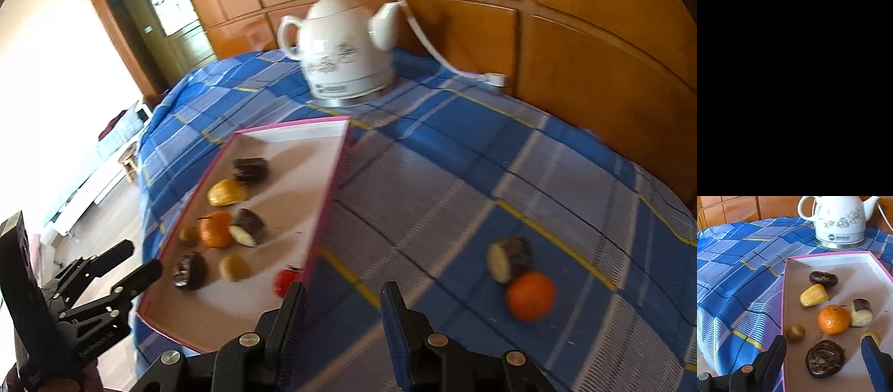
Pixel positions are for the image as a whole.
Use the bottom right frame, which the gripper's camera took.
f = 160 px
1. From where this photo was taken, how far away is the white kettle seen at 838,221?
357 millimeters
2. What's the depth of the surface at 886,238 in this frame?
445 millimeters
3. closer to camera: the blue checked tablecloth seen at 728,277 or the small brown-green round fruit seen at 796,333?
the small brown-green round fruit
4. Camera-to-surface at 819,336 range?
207 millimeters
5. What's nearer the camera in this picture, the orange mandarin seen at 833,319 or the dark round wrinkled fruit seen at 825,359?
the dark round wrinkled fruit
